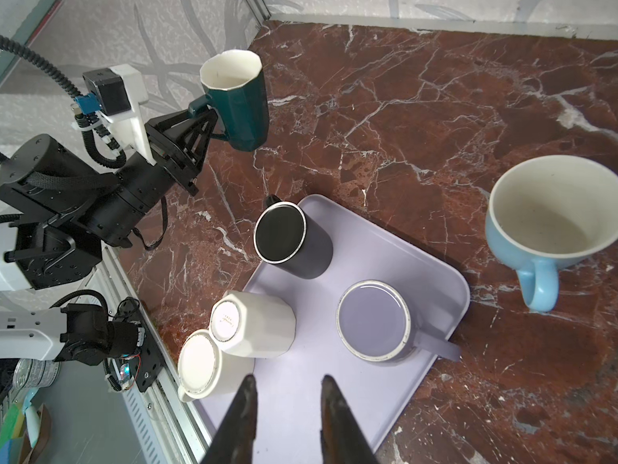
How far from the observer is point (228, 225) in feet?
1.73

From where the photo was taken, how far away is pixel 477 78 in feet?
1.33

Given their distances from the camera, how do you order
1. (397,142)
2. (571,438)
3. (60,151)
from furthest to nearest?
(397,142) > (571,438) > (60,151)

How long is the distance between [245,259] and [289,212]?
0.18 metres

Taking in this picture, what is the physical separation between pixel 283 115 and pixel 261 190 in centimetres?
16.1

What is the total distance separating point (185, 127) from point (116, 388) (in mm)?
496

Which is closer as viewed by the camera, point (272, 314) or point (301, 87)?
point (272, 314)

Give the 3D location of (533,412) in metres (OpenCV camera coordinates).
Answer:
(0.215, 0.162, 0.277)

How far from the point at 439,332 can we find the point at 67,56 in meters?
0.79

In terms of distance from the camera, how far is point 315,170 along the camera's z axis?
47.8cm

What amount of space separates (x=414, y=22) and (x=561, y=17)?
0.660ft

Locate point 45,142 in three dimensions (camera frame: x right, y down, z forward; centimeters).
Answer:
(-25.1, -7.9, 23.3)

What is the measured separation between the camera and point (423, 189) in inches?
15.29

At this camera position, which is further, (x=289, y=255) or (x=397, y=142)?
(x=397, y=142)

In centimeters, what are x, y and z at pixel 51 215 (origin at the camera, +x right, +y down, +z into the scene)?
(-27.1, -1.6, 25.7)

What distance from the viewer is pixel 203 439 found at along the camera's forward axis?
0.41 metres

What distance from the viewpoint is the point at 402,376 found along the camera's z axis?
1.067 feet

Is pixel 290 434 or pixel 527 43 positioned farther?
pixel 527 43

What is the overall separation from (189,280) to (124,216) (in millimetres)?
252

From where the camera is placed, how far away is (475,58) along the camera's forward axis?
0.42 metres

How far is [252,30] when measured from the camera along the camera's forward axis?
2.431 feet

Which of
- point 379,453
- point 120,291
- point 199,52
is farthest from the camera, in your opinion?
point 199,52

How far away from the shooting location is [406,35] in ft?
1.58
